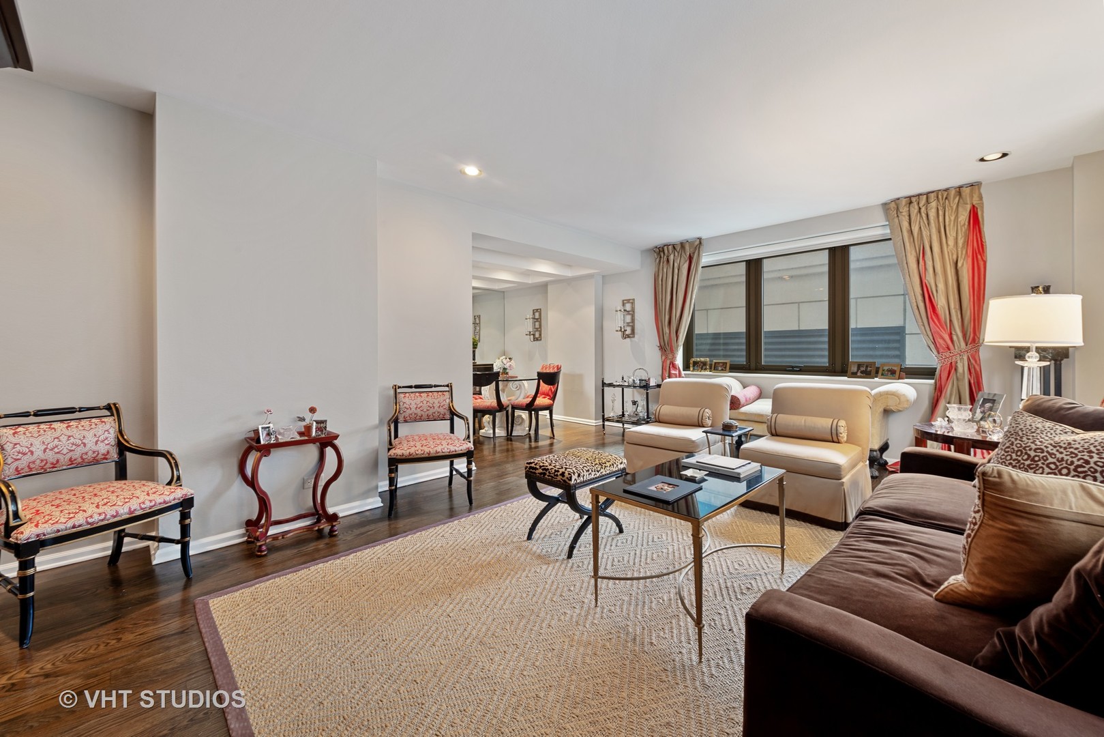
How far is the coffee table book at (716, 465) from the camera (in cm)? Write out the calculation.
Edges: (689, 457), (757, 473)
Real size ≈ 35.8 cm
Apparent size = √((757 − 689)² + (473 − 457)²) = 70 px
Focal length ≈ 430 px
Depth = focal length × real size ÷ apparent size = 430 × 35.8 ÷ 70 = 219.9 cm
